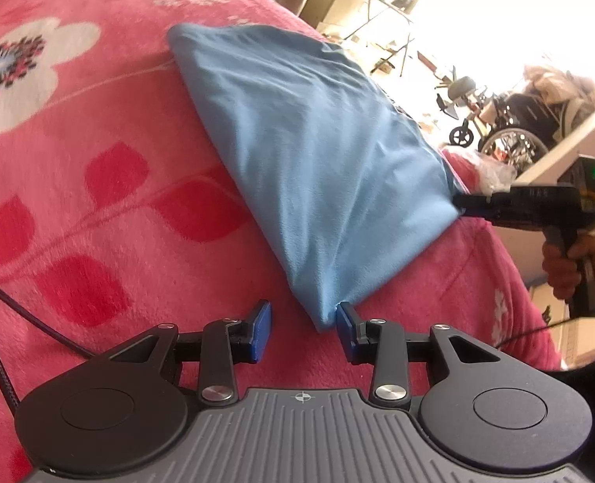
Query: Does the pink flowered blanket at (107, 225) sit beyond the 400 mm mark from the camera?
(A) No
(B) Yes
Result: A
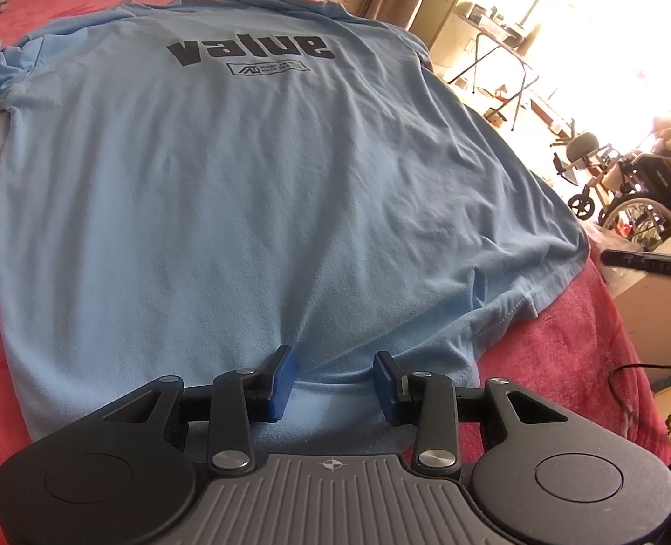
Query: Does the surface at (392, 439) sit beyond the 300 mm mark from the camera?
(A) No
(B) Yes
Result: A
